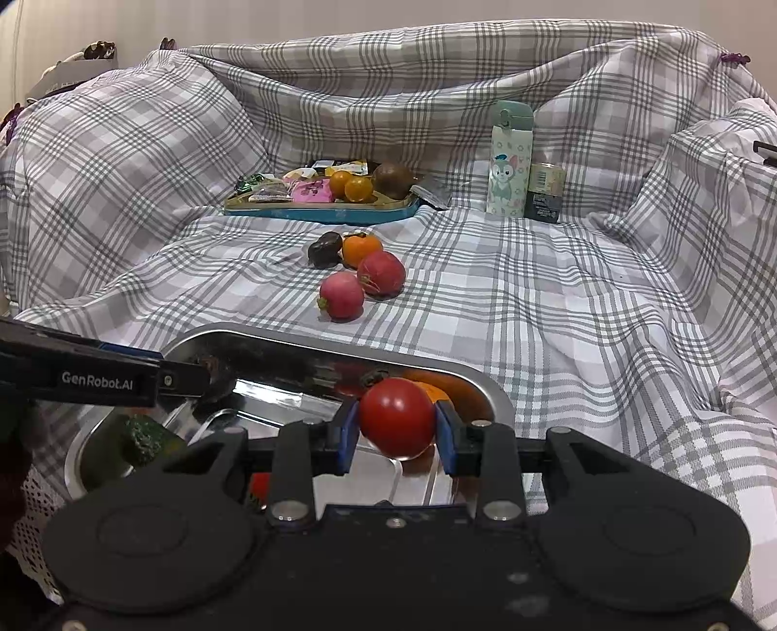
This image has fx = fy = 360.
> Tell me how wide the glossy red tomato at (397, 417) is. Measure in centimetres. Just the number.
3.0
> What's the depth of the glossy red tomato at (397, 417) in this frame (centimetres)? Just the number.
12.4
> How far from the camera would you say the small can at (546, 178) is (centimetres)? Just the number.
48.9
